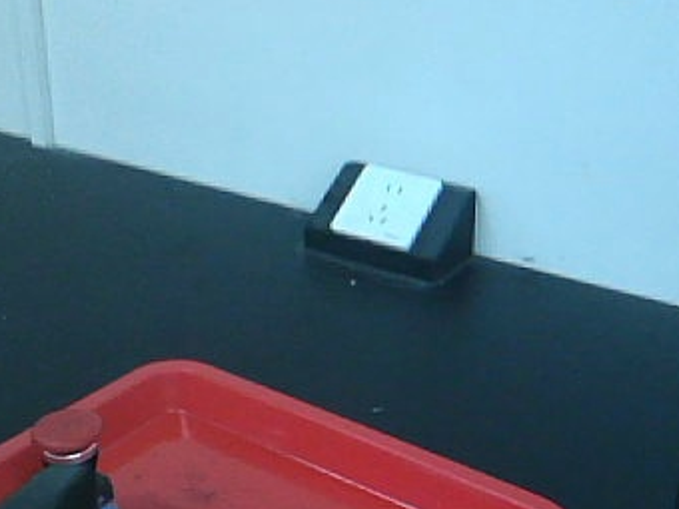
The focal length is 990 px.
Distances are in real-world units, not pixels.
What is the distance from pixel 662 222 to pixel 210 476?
47.5cm

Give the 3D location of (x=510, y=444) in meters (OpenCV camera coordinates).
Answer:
(0.118, 0.132, 0.677)

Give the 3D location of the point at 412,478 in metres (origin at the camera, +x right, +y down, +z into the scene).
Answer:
(0.044, 0.138, 0.601)

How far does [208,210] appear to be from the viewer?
42.07 inches

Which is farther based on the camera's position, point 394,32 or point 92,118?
point 92,118

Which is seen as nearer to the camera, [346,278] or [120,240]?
[346,278]

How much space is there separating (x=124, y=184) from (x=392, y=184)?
332mm

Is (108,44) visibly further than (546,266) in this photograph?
Yes

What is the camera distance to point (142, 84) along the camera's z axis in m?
1.14

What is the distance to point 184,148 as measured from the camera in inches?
44.97

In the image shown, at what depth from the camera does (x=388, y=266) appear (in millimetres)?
931

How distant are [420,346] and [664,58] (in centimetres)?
31.7

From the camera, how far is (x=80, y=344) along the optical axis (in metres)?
0.80

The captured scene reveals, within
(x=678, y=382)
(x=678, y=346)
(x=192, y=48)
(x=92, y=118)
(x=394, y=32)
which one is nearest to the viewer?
(x=678, y=382)

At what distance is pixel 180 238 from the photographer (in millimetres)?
993

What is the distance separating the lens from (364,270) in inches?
36.87

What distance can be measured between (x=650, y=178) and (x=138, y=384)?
0.48m

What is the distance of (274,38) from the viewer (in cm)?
102.4

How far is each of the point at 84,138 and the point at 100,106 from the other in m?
0.05

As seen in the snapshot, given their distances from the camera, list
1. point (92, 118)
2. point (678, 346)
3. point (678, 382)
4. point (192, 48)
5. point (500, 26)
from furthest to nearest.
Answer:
point (92, 118)
point (192, 48)
point (500, 26)
point (678, 346)
point (678, 382)

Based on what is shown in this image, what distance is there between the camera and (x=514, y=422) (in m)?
0.70

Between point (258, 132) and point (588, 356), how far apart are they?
457 millimetres

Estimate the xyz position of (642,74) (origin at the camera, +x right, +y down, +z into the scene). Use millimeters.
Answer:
(258, -153, 840)
